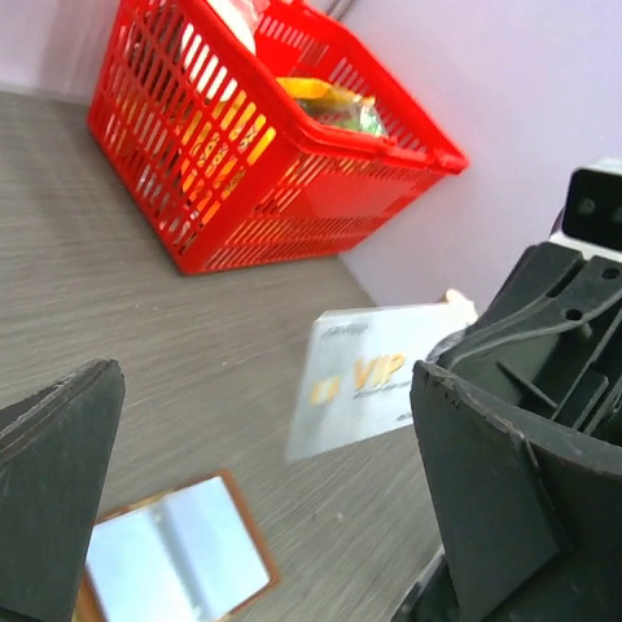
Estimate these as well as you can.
Horizontal alignment with the red bin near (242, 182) requires moving which way, left or right?

left

What is the forward (approach-axis) distance from the jaw tips to the red bin, in centimetres?

32.9

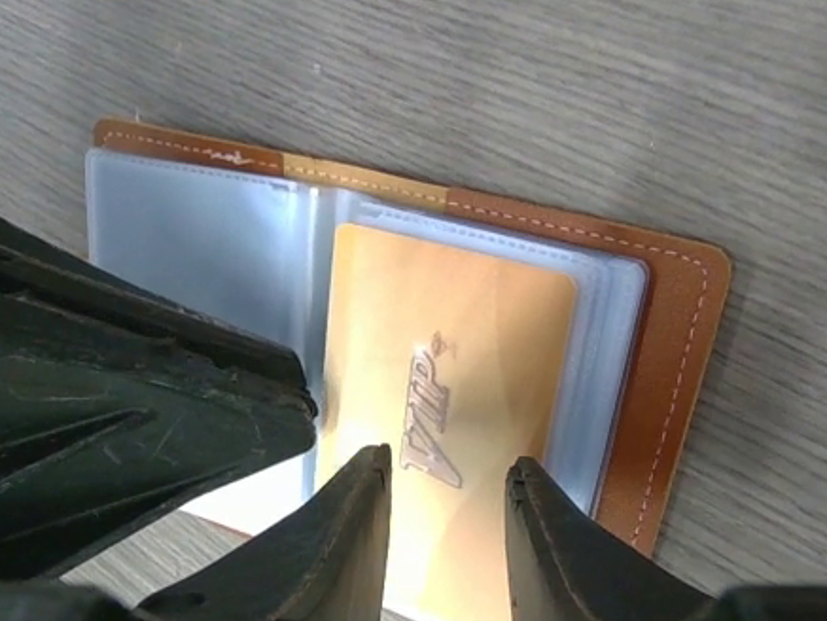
What is the forward (approach-axis) distance from the jaw tips to the gold credit card marked VIP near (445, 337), in centimetres?

2.1

